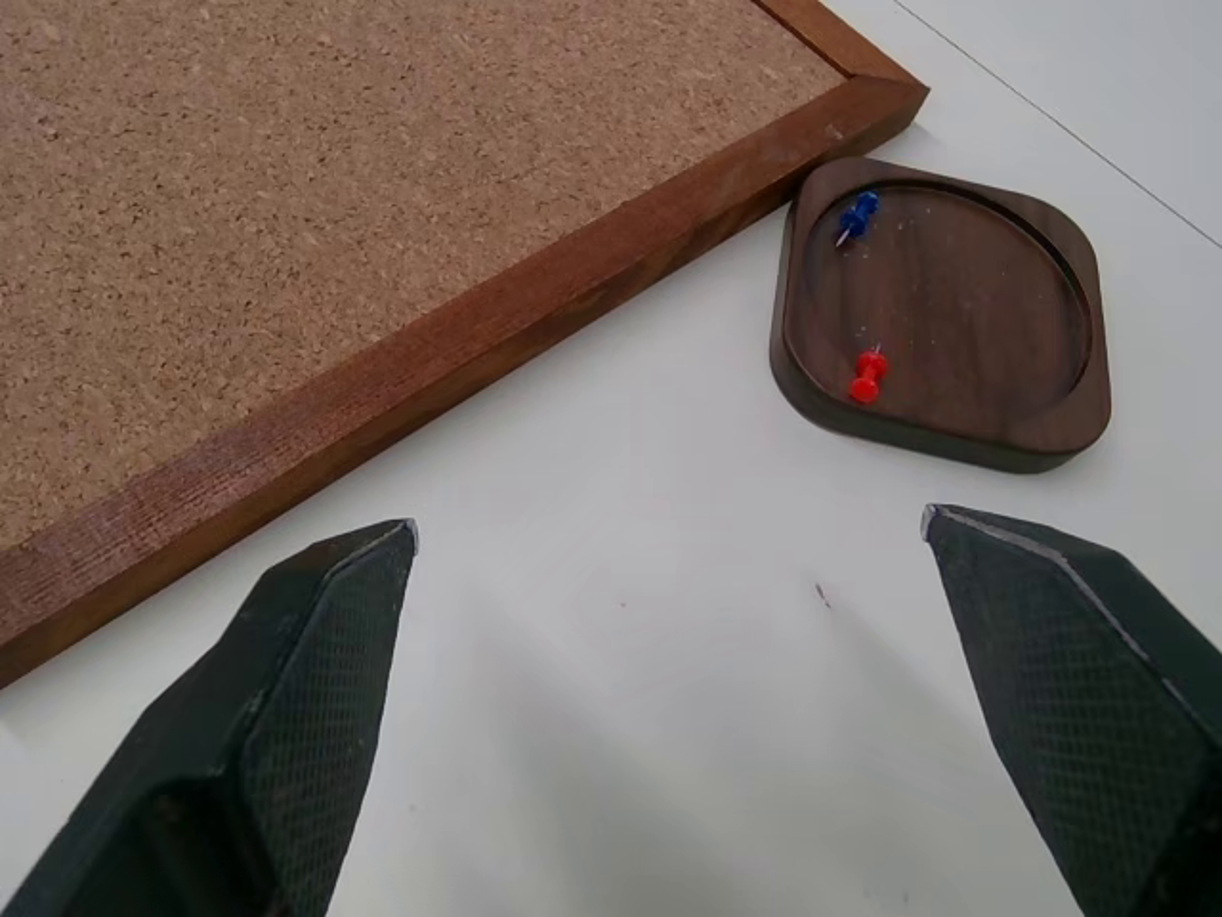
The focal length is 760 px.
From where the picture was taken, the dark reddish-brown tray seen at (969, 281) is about 21cm away.
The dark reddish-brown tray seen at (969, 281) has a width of 9cm.
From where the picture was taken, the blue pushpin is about 21cm away.
